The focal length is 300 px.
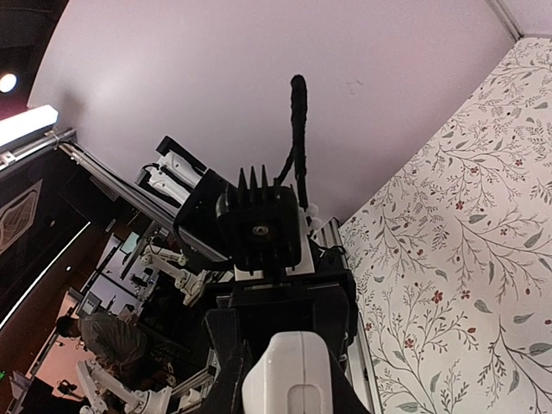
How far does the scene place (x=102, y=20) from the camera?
1.741 feet

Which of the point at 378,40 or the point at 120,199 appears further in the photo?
the point at 120,199

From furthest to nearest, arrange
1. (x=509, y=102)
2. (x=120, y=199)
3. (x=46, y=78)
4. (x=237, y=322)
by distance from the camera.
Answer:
1. (x=120, y=199)
2. (x=46, y=78)
3. (x=509, y=102)
4. (x=237, y=322)

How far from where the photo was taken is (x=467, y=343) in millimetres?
280

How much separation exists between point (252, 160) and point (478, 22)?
687 mm

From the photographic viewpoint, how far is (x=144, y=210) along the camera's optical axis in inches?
29.42

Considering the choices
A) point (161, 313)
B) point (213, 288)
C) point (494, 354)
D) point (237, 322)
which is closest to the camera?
point (237, 322)

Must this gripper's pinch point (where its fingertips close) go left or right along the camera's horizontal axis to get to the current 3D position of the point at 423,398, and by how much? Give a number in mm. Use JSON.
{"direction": "right", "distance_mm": 179}

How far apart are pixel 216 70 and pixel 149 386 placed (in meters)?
2.82

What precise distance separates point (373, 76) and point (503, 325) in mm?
560

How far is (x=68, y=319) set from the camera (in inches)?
85.04

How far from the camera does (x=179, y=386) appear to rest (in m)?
0.83

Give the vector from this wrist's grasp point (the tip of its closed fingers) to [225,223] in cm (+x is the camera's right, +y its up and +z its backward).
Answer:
(-2.5, 4.4, -4.0)

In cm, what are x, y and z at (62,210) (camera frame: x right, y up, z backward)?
(-343.2, -8.4, -384.0)

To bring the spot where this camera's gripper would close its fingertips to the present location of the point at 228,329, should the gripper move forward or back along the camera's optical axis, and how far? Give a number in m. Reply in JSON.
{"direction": "forward", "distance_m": 0.058}

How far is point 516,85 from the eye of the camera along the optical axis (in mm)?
429

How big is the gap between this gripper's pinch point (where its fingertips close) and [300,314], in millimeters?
75

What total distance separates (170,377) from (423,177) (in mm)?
2970

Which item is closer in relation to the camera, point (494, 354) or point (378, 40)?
point (494, 354)

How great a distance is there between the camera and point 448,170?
1.629 ft

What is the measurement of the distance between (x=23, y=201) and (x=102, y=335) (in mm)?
2157

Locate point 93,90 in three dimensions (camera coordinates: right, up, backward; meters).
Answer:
(-0.474, 0.295, -0.618)

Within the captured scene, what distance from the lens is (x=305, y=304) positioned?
0.16 metres

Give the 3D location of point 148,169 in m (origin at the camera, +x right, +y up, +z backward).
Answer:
(-0.196, 0.055, -0.418)

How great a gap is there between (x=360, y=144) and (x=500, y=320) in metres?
0.51

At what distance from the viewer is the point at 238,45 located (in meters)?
0.58

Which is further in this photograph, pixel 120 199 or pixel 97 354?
pixel 97 354
